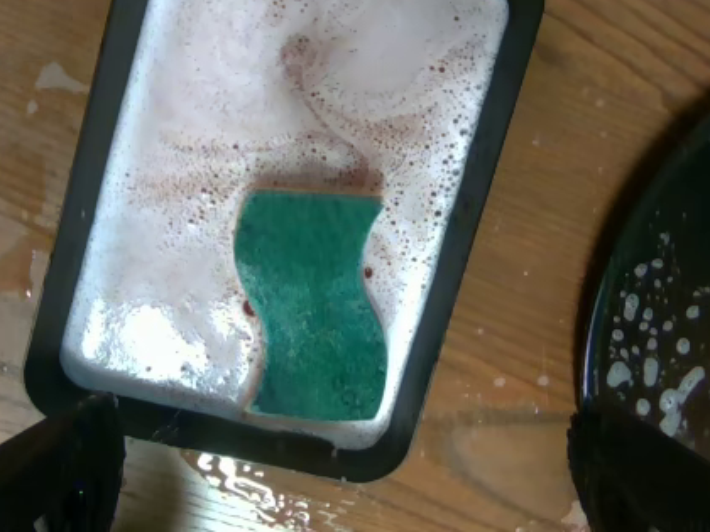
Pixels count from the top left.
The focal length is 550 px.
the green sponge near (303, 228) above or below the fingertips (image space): Above
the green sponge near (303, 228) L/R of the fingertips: Left
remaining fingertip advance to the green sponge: 17.5 cm
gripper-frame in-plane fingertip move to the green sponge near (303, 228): Left by 2.2 cm / down by 4.8 cm
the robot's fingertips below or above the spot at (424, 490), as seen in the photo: Above
